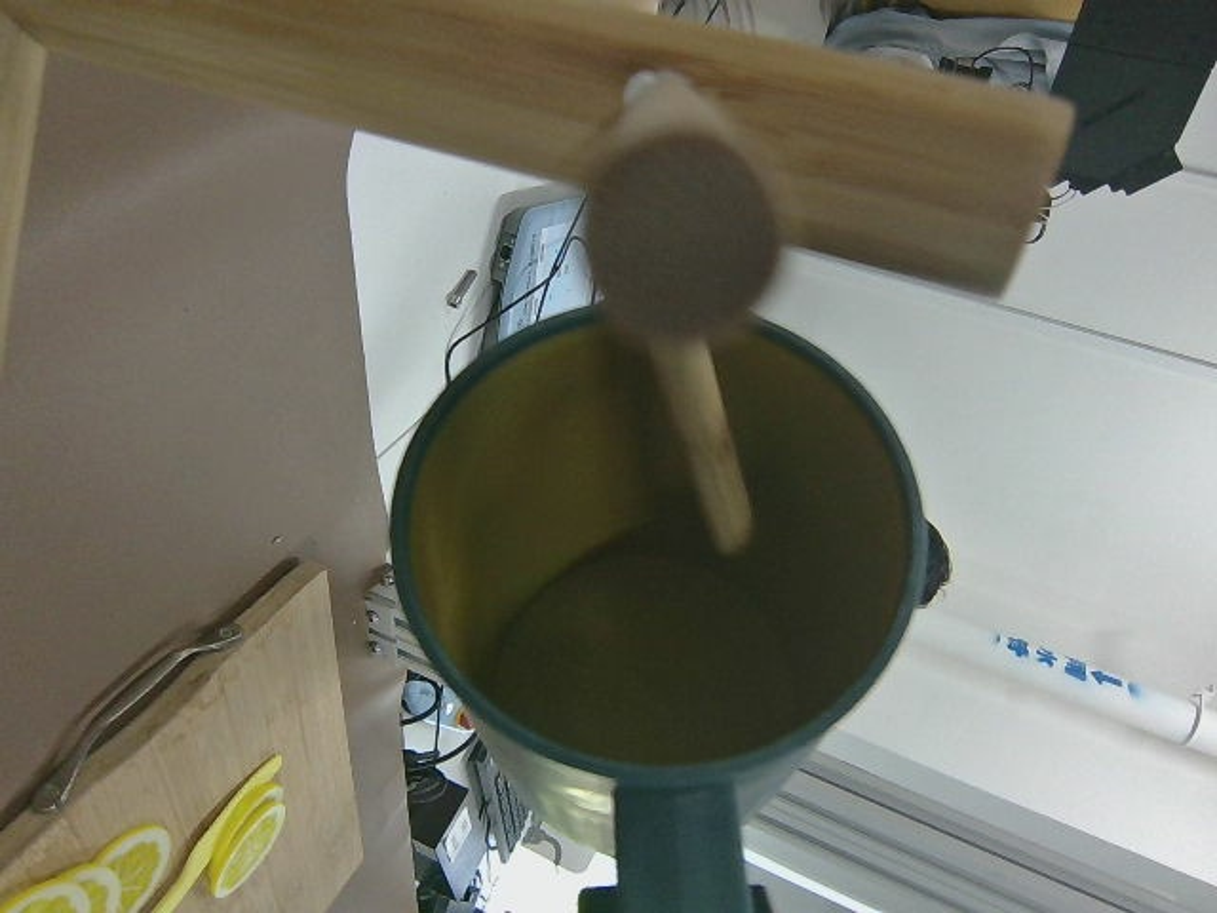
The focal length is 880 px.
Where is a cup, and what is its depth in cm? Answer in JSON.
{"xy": [643, 676], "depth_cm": 17.5}
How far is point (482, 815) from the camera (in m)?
1.33
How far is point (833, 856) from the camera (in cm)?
52.5
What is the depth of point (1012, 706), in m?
2.46
